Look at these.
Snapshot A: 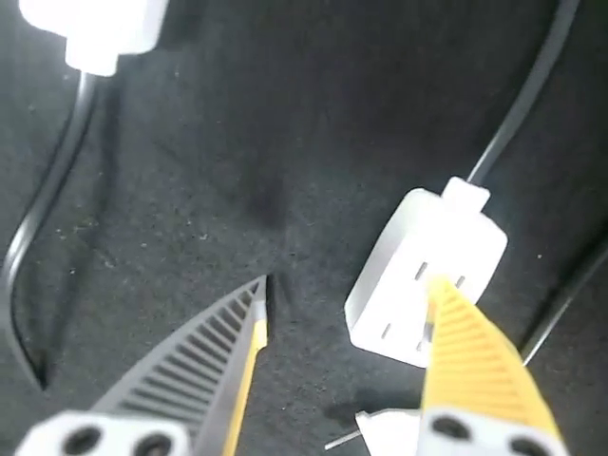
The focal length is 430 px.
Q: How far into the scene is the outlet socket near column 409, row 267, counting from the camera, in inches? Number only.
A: 4.5
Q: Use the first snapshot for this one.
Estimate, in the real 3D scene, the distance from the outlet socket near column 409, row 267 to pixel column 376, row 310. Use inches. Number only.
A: 0.6
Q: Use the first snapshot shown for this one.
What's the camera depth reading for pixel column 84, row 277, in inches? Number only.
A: 4.9
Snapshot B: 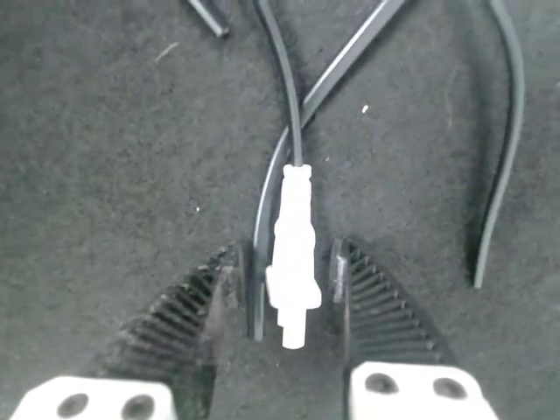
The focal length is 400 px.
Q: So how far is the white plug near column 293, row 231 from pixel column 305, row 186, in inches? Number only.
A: 0.6
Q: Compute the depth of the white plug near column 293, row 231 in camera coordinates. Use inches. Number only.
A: 4.7
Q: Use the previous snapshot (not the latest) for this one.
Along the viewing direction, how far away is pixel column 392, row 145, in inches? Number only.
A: 4.3
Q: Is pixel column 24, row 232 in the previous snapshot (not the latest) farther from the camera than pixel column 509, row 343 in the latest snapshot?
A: Nope
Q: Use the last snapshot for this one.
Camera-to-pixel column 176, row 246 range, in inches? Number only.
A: 5.0
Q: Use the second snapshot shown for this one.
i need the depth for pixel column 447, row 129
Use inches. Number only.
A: 4.8
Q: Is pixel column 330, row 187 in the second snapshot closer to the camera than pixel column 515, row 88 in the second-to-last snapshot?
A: Nope
